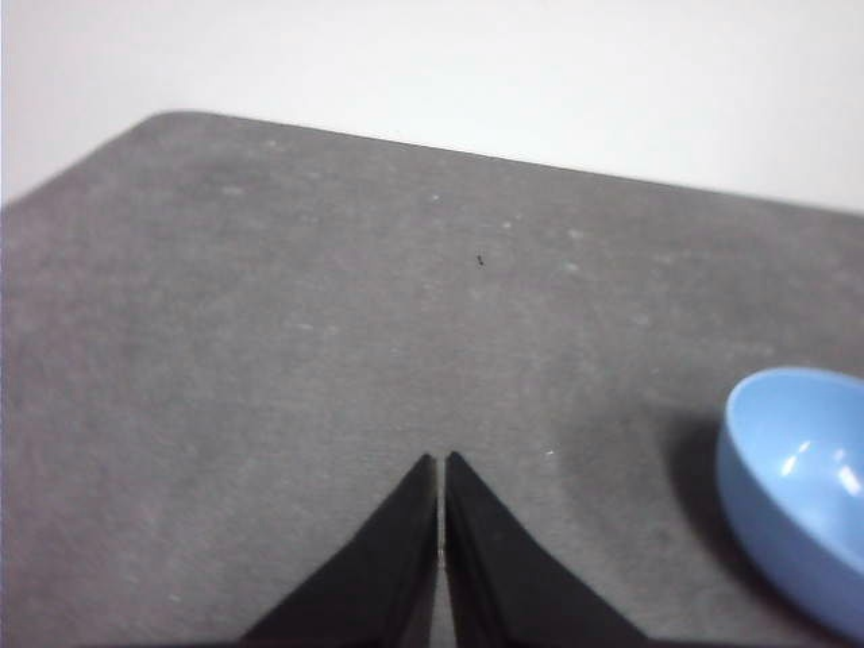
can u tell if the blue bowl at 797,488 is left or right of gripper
right
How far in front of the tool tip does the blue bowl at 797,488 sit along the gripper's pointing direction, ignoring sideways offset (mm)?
146 mm
